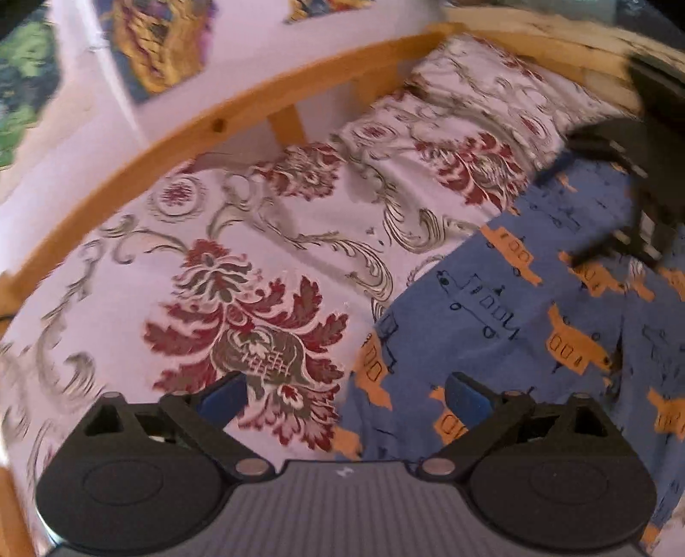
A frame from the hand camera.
[request] camera to the point at (505, 412) distance pls
[reply] around 79 mm
[request] Tell me how far it is between the point at (227, 75) and the point at (376, 336).
[reply] around 525 mm
[request] What distance is there between the point at (367, 416) and the point at (505, 412)?
[reply] around 167 mm
